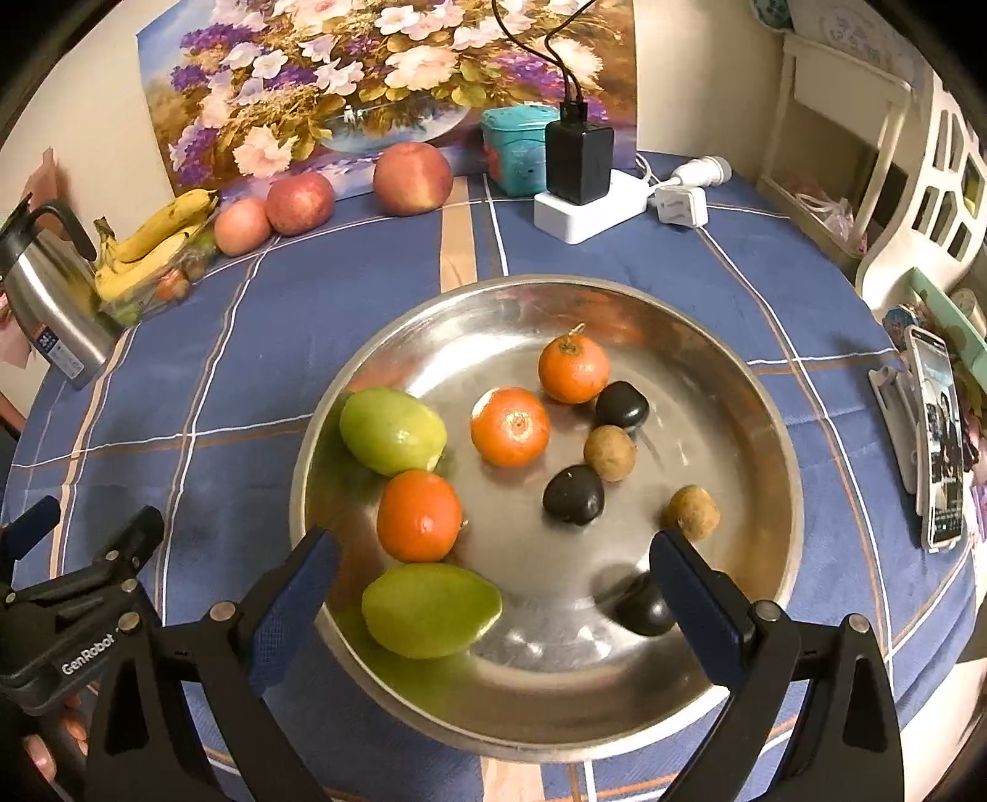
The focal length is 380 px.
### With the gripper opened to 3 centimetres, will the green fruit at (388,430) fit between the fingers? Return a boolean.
false

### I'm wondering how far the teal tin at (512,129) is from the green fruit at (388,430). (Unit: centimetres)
approximately 28.6 centimetres

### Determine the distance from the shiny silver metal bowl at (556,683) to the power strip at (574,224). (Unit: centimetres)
approximately 29.5 centimetres

